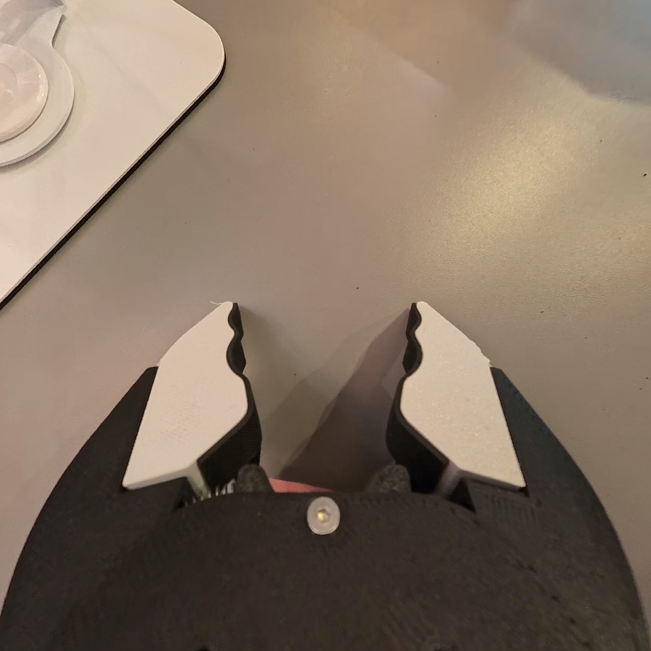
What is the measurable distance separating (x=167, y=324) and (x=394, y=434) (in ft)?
0.407

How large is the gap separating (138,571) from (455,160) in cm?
20.2

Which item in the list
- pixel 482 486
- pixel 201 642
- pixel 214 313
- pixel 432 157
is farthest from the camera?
pixel 432 157

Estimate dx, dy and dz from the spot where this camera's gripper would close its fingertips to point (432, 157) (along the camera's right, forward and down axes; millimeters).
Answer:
(61, 13, -85)

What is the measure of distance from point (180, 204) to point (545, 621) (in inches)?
7.54

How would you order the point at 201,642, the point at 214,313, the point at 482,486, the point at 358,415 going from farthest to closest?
1. the point at 358,415
2. the point at 214,313
3. the point at 482,486
4. the point at 201,642

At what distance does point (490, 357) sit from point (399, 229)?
0.082 metres

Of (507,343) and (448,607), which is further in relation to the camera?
(507,343)

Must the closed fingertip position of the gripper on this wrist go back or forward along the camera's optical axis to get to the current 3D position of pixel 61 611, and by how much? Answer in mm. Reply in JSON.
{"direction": "back", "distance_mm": 101}

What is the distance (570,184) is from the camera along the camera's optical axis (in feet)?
0.501

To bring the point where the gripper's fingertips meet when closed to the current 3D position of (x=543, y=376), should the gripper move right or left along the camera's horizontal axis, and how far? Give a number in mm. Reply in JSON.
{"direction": "right", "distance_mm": 109}

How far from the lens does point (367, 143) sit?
157 millimetres

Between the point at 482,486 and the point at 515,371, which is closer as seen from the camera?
the point at 482,486

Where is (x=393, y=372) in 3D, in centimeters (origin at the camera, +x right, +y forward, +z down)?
(3.4, 13.7, 2.4)

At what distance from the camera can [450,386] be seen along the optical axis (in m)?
0.080

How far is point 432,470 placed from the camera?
6.4cm

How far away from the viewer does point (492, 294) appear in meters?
0.143

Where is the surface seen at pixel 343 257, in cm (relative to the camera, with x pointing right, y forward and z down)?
(1.0, 14.7, -3.6)

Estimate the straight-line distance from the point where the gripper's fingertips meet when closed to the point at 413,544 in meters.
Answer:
0.109

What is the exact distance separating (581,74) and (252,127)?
0.653 feet

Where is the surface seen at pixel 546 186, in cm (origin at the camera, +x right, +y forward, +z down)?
(12.3, 15.3, -7.8)

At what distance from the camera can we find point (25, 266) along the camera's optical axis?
0.141 meters

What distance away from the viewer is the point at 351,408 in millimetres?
135

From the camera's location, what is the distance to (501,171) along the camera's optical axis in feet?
0.506

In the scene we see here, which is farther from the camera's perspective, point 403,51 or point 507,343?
point 403,51

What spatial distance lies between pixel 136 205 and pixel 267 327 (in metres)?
0.101

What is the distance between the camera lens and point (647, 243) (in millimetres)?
147
